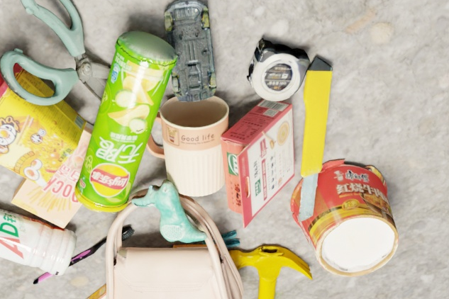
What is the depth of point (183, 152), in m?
0.79
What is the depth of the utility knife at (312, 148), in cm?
82.9
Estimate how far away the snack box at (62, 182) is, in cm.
87.3
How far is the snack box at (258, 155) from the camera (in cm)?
81.5
